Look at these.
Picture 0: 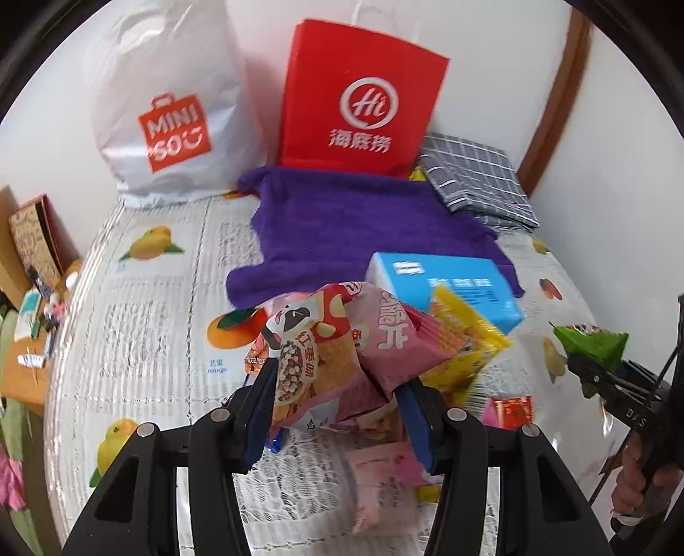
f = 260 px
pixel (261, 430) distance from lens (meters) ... 0.077
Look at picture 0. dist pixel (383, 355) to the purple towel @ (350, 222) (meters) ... 0.277
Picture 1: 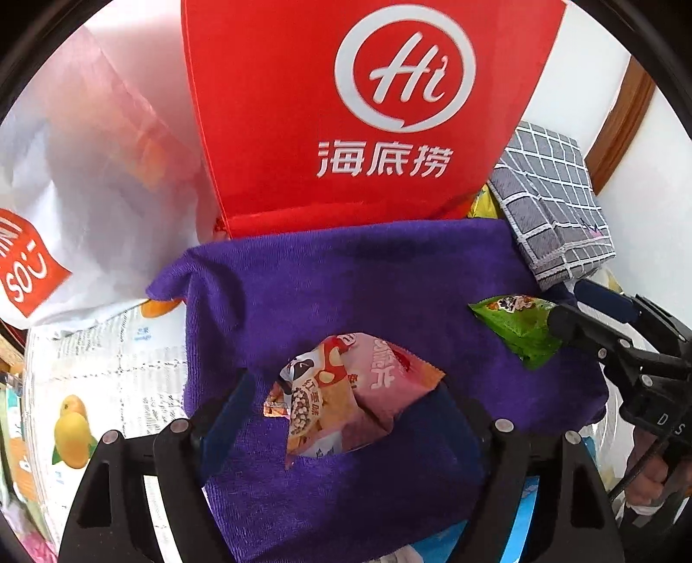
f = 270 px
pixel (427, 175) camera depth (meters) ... 0.172
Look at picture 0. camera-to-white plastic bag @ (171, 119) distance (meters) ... 0.217
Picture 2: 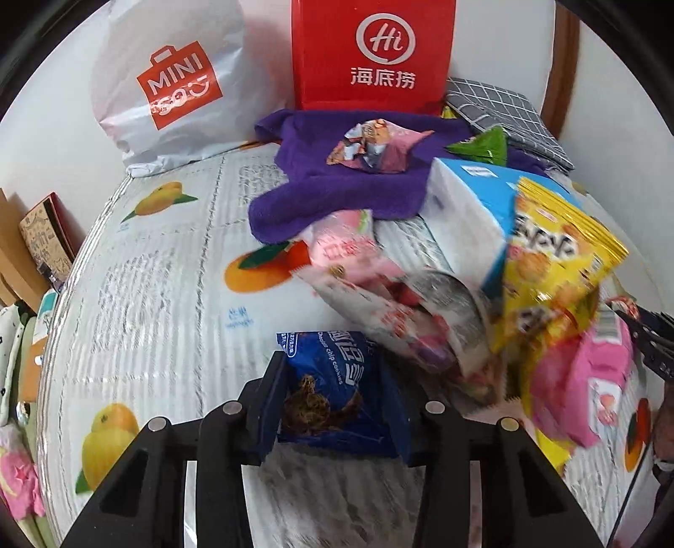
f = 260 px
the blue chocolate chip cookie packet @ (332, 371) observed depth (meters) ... 0.105
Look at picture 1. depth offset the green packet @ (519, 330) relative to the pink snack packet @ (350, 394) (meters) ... 0.070
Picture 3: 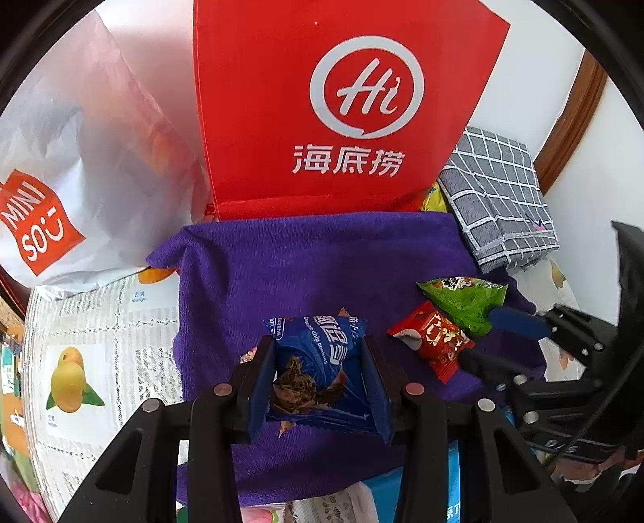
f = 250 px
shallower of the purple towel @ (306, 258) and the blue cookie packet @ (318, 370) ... blue cookie packet
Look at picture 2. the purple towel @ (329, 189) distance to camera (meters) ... 0.162
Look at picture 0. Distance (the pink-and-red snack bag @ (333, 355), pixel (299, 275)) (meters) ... 0.145
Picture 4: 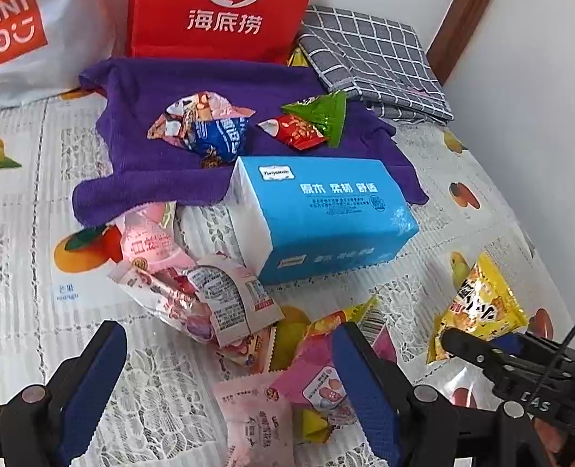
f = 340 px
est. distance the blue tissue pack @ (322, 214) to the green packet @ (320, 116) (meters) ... 0.184
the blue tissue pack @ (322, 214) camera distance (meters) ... 0.248
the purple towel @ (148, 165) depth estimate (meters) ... 0.258
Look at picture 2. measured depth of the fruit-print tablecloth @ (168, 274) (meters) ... 0.155
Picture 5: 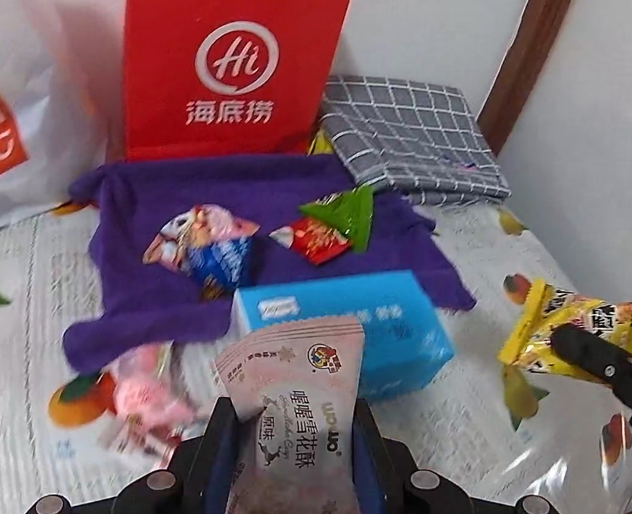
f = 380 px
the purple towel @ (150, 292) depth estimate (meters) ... 0.280
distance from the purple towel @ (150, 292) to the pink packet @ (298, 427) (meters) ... 0.226
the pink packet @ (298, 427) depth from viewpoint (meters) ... 0.094
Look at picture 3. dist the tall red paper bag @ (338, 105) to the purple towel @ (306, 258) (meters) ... 0.135
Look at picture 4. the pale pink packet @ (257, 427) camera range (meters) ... 0.176
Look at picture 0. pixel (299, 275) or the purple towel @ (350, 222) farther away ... purple towel @ (350, 222)
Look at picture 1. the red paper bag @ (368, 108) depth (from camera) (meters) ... 0.117
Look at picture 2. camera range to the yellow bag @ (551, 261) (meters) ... 0.086
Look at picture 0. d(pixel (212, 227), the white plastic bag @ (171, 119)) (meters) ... 0.158
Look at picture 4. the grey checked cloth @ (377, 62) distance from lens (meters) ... 0.529
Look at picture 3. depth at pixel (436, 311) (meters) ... 0.199
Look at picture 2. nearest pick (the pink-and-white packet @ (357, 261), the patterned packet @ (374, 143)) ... pink-and-white packet
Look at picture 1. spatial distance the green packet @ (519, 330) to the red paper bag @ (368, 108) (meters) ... 0.185
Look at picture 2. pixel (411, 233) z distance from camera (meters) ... 0.184
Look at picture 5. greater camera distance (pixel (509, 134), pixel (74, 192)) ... pixel (509, 134)
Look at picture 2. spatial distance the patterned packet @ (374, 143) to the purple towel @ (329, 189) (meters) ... 0.081
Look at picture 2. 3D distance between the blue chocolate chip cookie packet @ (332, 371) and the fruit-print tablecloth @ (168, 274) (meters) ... 0.133
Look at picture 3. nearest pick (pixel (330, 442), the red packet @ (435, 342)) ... pixel (330, 442)
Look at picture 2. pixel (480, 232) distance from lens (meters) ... 0.128
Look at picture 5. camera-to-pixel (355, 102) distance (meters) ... 0.533
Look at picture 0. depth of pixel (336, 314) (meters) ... 0.101
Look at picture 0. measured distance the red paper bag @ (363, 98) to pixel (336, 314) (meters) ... 0.342
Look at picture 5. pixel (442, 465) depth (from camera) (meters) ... 0.253
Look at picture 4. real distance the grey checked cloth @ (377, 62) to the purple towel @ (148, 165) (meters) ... 0.463
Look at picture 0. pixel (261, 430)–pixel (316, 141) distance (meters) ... 0.375
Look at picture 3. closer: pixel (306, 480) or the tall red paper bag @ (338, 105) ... pixel (306, 480)
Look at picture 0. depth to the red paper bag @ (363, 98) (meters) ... 0.288
